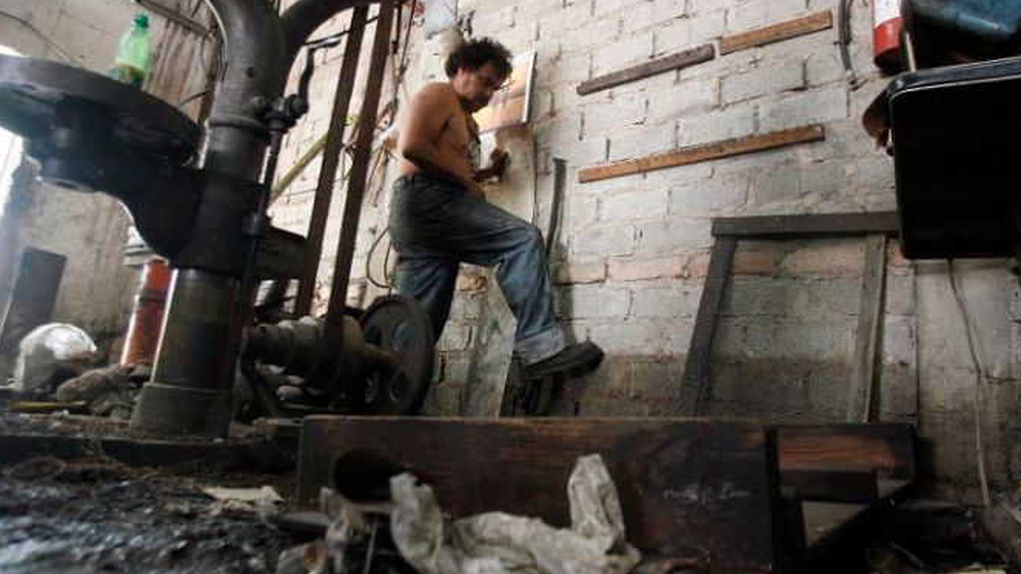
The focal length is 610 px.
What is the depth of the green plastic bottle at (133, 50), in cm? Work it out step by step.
Edges: (147, 15), (124, 83)
Real size ≈ 20.1 cm
Size in pixels = √((147 − 124)² + (83 − 15)²) = 72 px
Distance = focal length × real size ÷ size in pixels = 610 × 20.1 ÷ 72 = 170.3 cm
